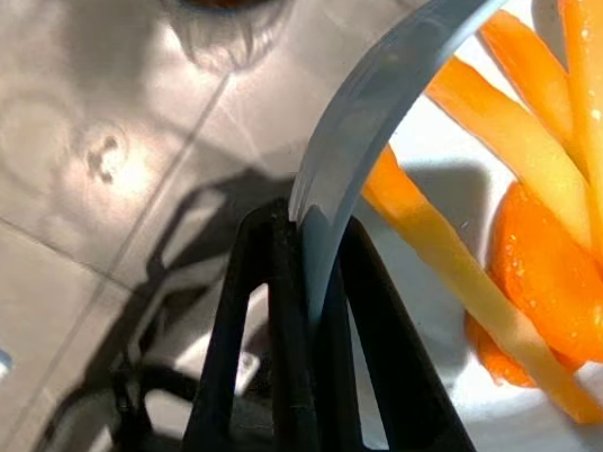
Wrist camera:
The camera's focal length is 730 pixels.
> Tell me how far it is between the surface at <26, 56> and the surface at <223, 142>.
roughly 31.4 centimeters
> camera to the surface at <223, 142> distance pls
roughly 113.1 centimeters
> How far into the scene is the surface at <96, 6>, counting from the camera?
roughly 103.8 centimeters
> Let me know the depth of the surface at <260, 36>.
roughly 108.2 centimeters
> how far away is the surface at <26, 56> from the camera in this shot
roughly 104.6 centimeters
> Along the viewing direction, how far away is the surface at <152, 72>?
roughly 108.1 centimeters
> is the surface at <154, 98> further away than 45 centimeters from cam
yes
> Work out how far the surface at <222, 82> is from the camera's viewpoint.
roughly 110.1 centimeters
